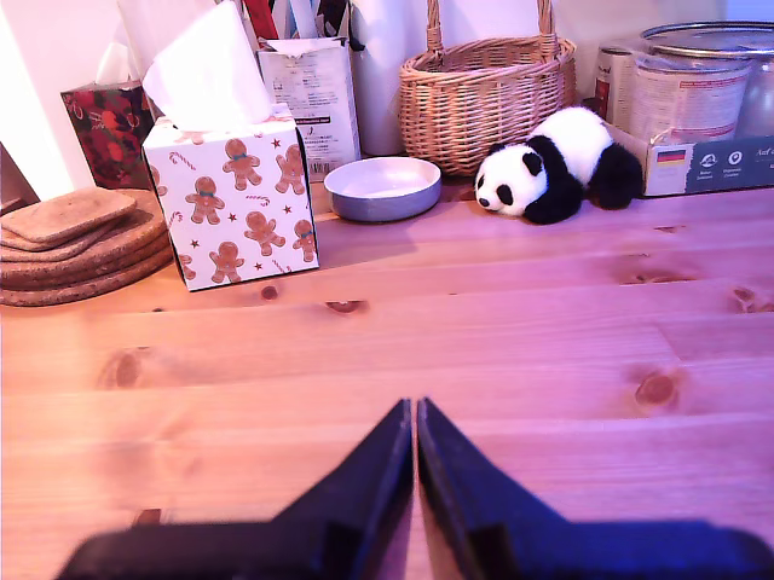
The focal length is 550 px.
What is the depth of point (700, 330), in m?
0.366
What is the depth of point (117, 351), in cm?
40.0
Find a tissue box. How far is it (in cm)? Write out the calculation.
Location: (232, 190)
Edge pixels: (220, 131), (247, 279)
Size in pixels = sqrt((247 - 220)**2 + (279 - 131)**2) = 150 px
Physical size ~ 12.2 cm
Distance from the camera = focal length * physical size / size in pixels = 550 * 12.2 / 150 = 44.7 cm
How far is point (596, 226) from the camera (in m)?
0.513
